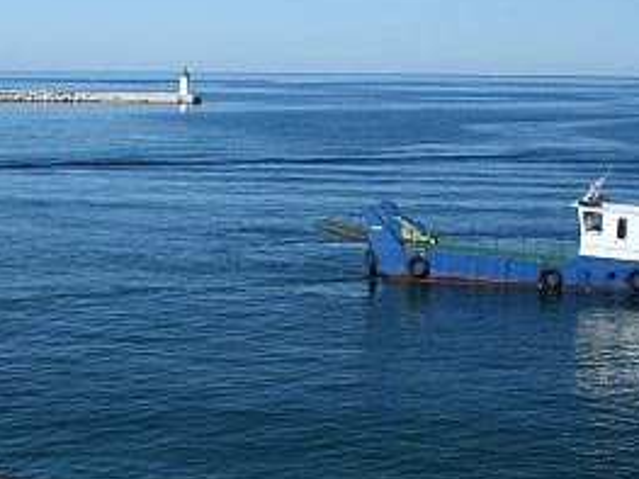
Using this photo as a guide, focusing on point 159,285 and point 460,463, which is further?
point 159,285

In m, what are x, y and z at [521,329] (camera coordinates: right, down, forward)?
(6.81, 3.07, 48.26)

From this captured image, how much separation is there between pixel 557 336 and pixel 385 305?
706 cm

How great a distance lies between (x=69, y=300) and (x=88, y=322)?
4.25 meters

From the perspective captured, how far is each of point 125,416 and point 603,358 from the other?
1768cm

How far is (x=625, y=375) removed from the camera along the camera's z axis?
135 feet

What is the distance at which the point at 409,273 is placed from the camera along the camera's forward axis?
57.2 m

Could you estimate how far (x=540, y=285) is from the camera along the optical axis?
55.7 m

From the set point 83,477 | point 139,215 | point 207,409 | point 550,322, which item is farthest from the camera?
point 139,215

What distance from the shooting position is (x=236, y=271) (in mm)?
55956

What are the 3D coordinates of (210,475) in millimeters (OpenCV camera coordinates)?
(-2186, 4715, 27596)

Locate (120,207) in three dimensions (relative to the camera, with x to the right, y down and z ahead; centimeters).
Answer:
(-1138, -180, 7846)

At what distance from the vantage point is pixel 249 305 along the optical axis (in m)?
48.2

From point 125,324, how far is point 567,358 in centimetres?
1366

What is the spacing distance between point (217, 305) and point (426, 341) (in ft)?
24.4

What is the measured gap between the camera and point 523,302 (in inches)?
2120

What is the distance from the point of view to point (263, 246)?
210 feet

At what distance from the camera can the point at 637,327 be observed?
49364mm

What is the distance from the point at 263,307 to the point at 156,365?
11.0 meters

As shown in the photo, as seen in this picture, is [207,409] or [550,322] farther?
[550,322]

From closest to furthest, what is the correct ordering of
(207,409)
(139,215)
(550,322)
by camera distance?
(207,409)
(550,322)
(139,215)

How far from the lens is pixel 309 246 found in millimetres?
65189

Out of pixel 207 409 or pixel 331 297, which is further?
pixel 331 297
